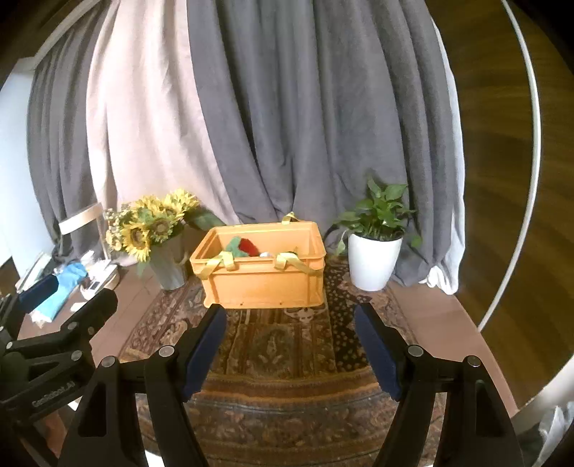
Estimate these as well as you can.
* **distance camera to the orange plastic crate:** 18.8 in.
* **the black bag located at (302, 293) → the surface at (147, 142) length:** Not in frame.
* **the surface at (150, 158) camera distance:** 21.4 in.
* **the white potted plant depth value:** 18.8 in.
